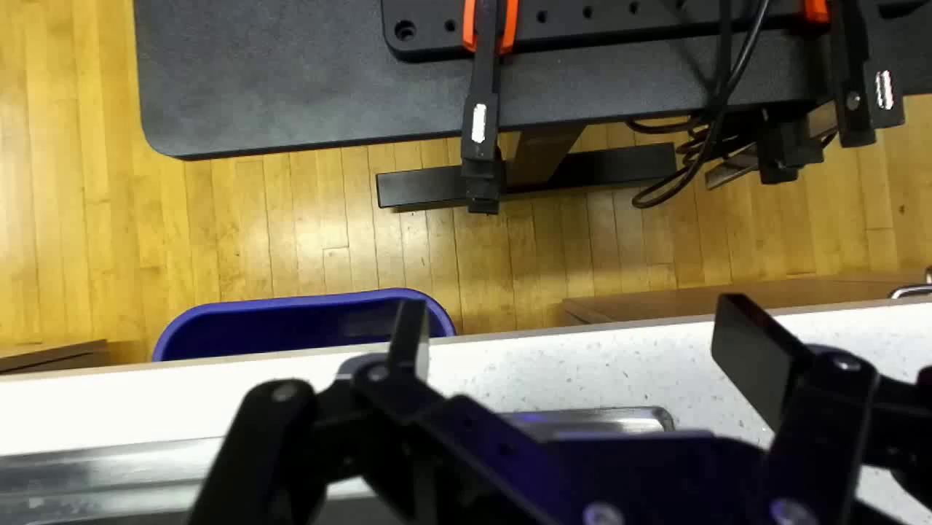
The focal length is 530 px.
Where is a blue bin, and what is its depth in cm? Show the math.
Location: (291, 302)
Edge pixels: (161, 334), (445, 310)
Span in the image = √((445 − 161)² + (334 − 310)²) = 285 px
Actual span ≈ 35.8 cm
Depth = focal length × actual span ÷ span in the image = 530 × 35.8 ÷ 285 = 66.6 cm
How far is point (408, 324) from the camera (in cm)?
13.9
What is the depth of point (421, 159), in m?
1.17
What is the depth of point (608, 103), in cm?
30.1
